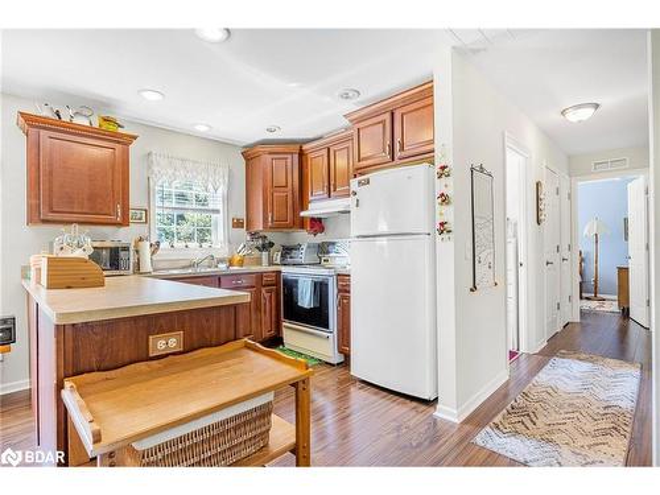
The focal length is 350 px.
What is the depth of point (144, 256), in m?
3.297
